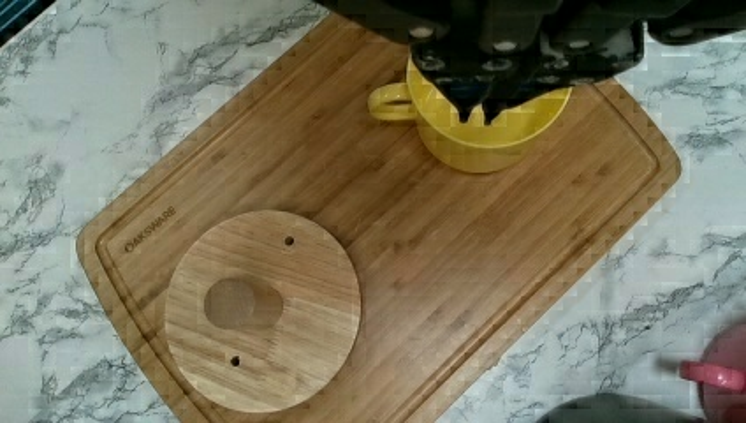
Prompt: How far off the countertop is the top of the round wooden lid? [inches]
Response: 4.1

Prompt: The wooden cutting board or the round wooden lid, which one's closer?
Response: round wooden lid

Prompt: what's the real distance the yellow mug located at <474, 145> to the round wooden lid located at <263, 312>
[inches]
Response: 6.8

